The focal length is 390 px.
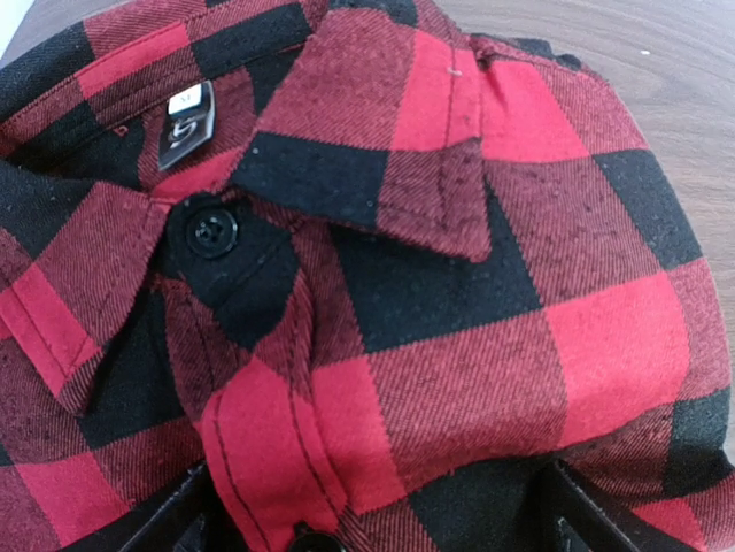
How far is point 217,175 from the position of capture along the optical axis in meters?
0.10

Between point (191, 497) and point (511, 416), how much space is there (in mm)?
77

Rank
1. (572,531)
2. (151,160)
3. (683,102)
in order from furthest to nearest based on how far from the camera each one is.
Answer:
(683,102), (151,160), (572,531)

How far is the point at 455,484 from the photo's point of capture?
0.08 meters

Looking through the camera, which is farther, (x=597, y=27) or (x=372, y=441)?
(x=597, y=27)

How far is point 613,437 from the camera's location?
84mm

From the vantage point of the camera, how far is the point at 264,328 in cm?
8.5

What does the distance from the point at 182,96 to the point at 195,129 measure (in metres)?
0.02

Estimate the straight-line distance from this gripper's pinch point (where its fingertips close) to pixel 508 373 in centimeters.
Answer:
4.6

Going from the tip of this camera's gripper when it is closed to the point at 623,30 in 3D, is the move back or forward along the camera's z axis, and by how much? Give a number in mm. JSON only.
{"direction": "forward", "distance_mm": 42}

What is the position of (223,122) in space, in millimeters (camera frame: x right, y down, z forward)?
(-49, -53, 109)

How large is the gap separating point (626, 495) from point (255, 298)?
0.11m

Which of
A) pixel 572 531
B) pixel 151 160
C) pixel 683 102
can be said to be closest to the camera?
pixel 572 531

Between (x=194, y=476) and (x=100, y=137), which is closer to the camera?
(x=194, y=476)

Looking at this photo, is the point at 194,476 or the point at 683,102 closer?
the point at 194,476

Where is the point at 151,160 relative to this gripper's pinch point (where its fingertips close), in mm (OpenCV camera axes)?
(-74, -94, 12)

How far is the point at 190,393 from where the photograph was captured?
0.08 metres

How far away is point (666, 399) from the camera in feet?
0.27

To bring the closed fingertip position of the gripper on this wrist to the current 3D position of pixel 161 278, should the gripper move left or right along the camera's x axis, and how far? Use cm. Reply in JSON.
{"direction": "left", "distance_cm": 5.8}

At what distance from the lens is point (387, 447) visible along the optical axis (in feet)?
0.25

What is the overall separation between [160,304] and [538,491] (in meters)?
0.11

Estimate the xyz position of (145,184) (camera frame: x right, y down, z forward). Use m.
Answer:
(-0.073, -0.032, 0.104)

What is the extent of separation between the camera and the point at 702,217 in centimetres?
11.6

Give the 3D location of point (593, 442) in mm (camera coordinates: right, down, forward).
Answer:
(56, 40, 85)

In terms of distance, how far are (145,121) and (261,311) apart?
8.7 cm

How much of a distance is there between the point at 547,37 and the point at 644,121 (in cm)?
5.5

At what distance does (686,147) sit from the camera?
12.2 centimetres
